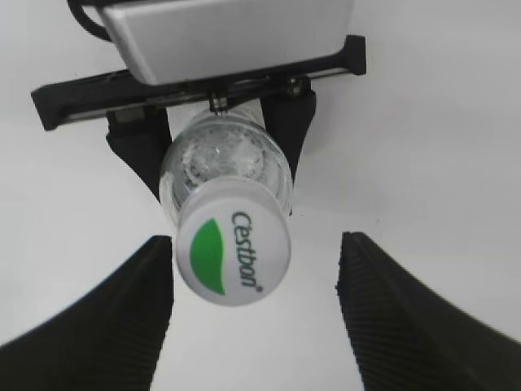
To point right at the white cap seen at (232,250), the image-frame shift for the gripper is up.
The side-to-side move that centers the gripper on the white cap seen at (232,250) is 0.007 meters left.
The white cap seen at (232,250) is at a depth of 0.106 meters.
